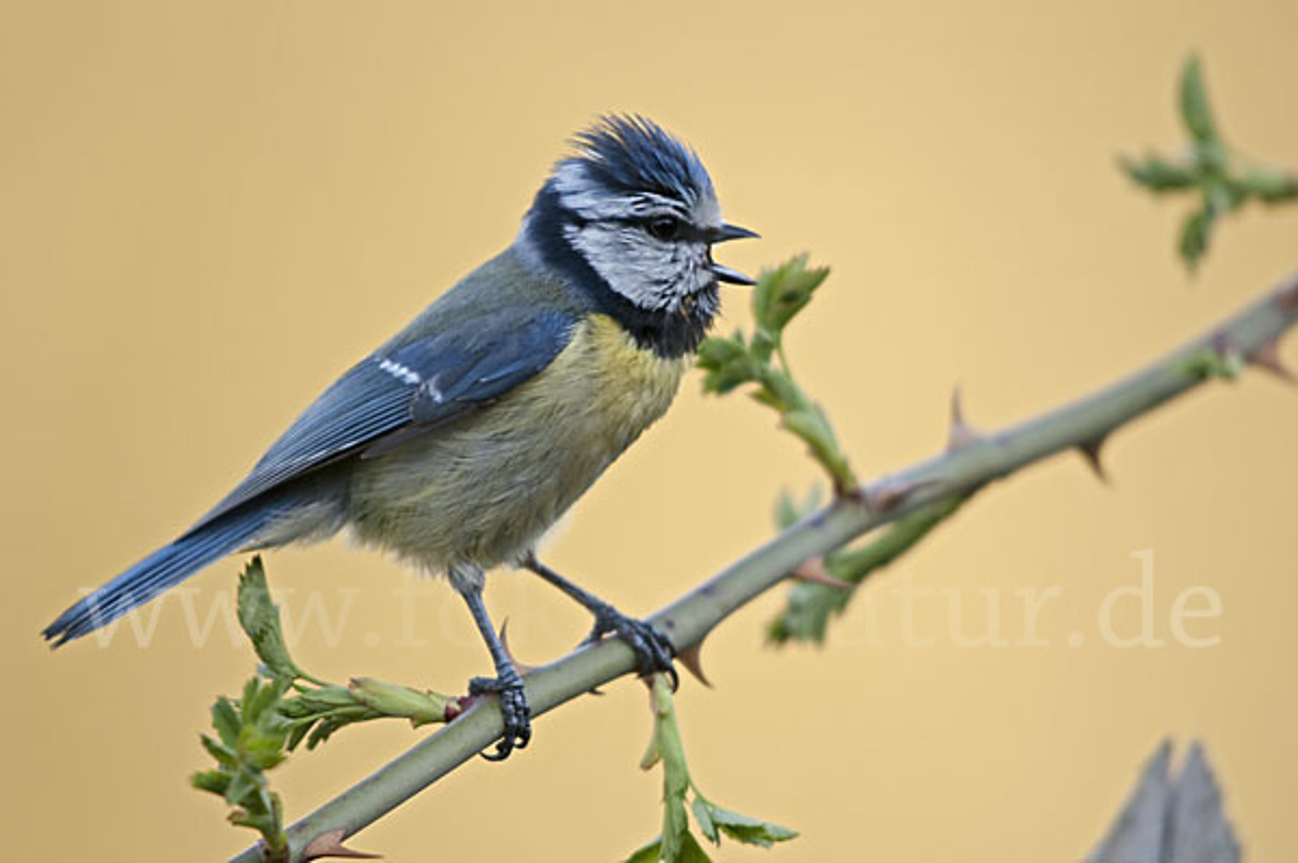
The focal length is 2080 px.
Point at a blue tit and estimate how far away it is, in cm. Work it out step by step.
Position in the image: (492, 396)
Edge pixels: (57, 643), (712, 202)
Apparent size = √((712 - 57)² + (643 - 202)²) = 790 px
Actual size ≈ 11.0 cm
Distance = focal length × actual size / apparent size = 2080 × 11.0 / 790 = 29.0 cm
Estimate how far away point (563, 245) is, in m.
0.295
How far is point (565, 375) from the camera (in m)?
0.289
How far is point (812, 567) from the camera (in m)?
0.237
